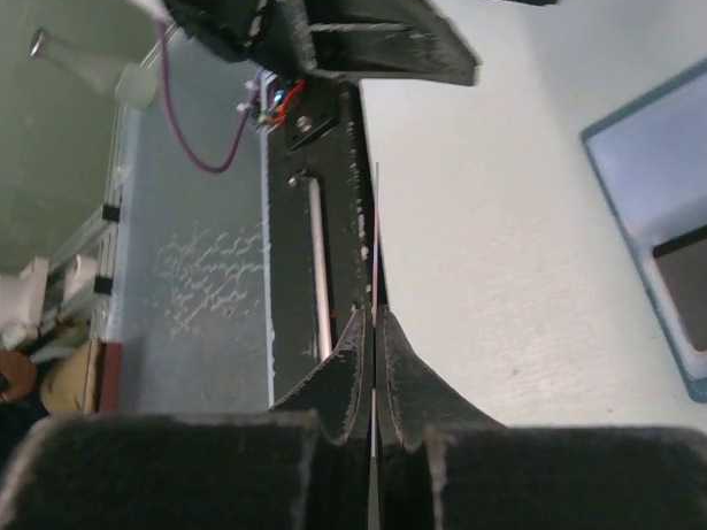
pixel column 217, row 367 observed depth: 50.1 centimeters.
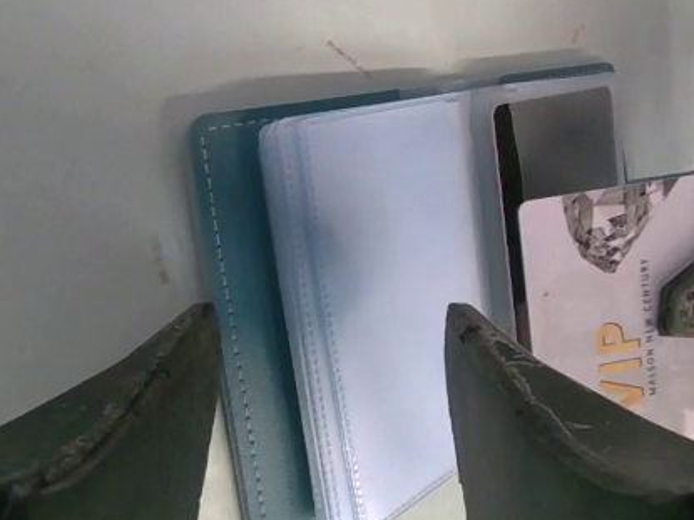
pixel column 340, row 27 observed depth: 17.0 centimeters.
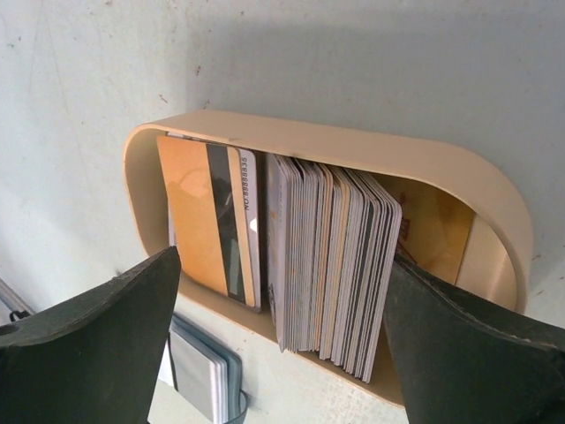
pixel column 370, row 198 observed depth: 12.8 centimeters.
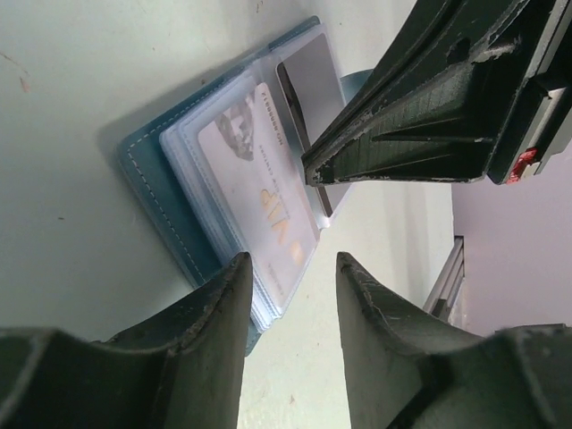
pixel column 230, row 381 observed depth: 10.0 centimeters.
